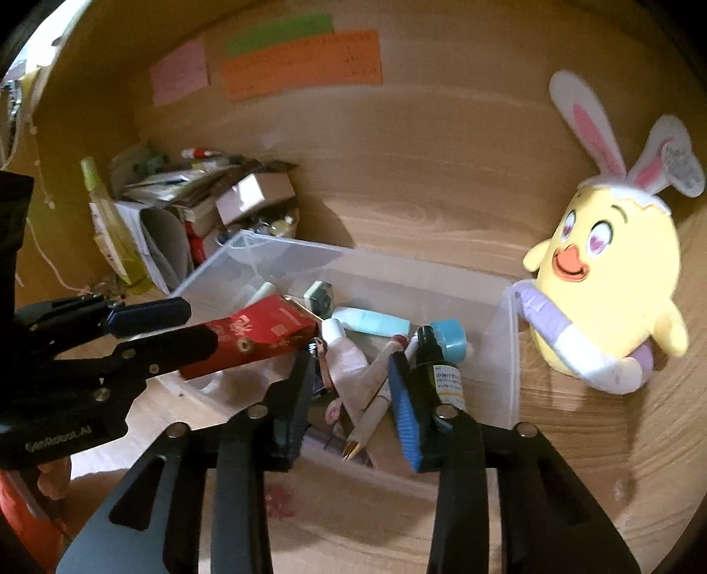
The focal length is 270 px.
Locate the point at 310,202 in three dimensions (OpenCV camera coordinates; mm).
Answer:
(-50, -119, 343)

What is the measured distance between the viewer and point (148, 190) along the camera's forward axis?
257 millimetres

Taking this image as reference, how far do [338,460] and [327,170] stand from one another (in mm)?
300

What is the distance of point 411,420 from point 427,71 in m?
0.29

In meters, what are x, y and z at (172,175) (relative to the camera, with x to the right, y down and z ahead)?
(-0.217, -0.145, 0.263)

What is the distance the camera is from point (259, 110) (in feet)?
0.90

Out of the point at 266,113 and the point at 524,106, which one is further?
the point at 266,113

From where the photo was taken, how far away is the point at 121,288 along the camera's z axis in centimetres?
32.7

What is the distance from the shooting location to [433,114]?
0.726 ft

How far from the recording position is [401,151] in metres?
0.26

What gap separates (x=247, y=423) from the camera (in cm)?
6.9

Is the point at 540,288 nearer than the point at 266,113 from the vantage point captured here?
Yes

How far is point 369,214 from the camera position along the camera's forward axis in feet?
1.07

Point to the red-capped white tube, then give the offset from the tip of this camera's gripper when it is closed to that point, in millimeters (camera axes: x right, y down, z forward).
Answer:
(379,379), offset (22, 26, 62)

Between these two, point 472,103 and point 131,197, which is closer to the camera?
point 472,103

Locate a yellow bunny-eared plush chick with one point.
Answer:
(606, 282)

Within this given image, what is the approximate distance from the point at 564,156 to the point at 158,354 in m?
0.36

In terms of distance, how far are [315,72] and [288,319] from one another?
264 mm

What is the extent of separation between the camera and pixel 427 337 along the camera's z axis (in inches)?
8.30
